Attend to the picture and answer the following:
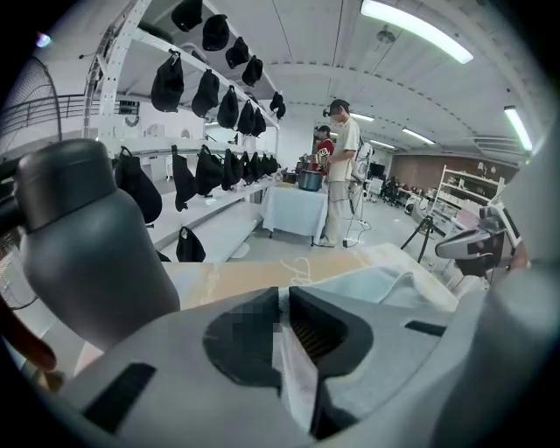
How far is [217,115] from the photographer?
66.2cm

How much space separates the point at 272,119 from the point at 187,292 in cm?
191.1

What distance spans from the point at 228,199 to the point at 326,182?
106.9 cm

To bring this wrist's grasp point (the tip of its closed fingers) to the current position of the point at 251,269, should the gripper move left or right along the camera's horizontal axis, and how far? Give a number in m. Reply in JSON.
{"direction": "left", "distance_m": 0.065}

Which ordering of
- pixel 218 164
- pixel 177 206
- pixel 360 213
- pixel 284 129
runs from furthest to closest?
pixel 284 129 → pixel 360 213 → pixel 218 164 → pixel 177 206

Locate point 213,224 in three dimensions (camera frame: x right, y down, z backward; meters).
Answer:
(-0.826, 0.029, -1.515)

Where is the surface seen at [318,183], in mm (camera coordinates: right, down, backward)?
(407, -433, -1414)

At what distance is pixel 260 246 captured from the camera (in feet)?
4.94

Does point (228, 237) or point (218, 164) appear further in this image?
point (228, 237)

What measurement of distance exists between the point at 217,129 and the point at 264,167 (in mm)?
4137

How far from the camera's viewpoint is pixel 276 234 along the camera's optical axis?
69.07 inches

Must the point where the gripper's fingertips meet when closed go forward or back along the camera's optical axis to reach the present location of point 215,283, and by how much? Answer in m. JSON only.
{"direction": "forward", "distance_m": 0.086}

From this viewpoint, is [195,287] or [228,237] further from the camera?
[228,237]

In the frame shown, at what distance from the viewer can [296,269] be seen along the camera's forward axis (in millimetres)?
247

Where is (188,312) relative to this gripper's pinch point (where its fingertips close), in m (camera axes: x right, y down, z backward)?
(-0.060, -0.003, 0.054)

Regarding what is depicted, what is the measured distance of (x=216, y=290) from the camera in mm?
185

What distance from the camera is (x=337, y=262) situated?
10.69 inches

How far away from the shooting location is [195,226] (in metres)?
1.42

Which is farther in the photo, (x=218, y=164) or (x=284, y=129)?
(x=284, y=129)

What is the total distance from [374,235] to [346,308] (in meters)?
2.55

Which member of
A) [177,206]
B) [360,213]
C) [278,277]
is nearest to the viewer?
[278,277]

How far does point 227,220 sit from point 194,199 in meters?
0.99

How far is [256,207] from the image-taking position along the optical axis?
2147 millimetres

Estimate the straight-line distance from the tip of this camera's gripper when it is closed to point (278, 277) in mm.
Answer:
127

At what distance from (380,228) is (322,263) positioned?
2810 millimetres

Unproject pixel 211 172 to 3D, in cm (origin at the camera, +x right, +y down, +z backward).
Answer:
(-36.9, -26.0, -62.5)

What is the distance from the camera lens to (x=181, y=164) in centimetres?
43.6
